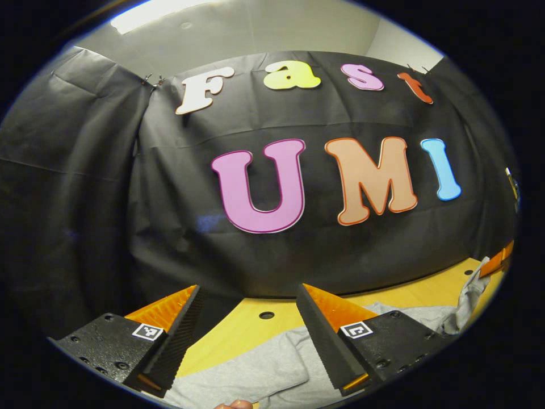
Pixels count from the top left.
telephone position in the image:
telephone not visible
the yellow wooden table located at (250,330) distance to camera:
392 millimetres
